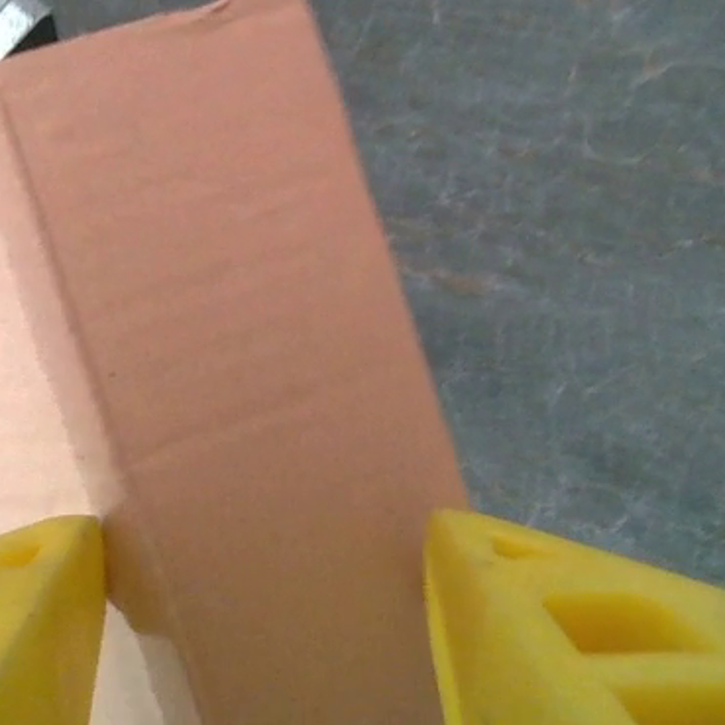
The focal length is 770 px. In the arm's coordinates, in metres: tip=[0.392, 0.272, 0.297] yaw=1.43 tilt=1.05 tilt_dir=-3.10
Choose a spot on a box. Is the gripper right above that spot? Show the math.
Box: pixel (138, 303)
Going straight down, the gripper lands at: (260, 545)
Offset right in the picture: about -0.006 m
Offset up in the picture: about 0.022 m
Picture right, in the arm's axes = (cos(yaw), sin(yaw)) = (cos(1.43), sin(1.43)) = (0.140, 0.990)
Picture up, in the arm's axes = (-sin(yaw), cos(yaw)) = (-0.990, 0.140)
Move = offset right * picture right + offset up * picture up = -0.006 * (0.140, 0.990) + 0.022 * (-0.990, 0.140) = (-0.023, -0.003) m
Target = tip + move = (0.392, 0.272) + (-0.023, -0.003) = (0.369, 0.269) m
Length of the move = sqrt((-0.023)^2 + (-0.003)^2) = 0.023 m
Lined up (within 0.02 m)? 0.023 >= 0.02, so no
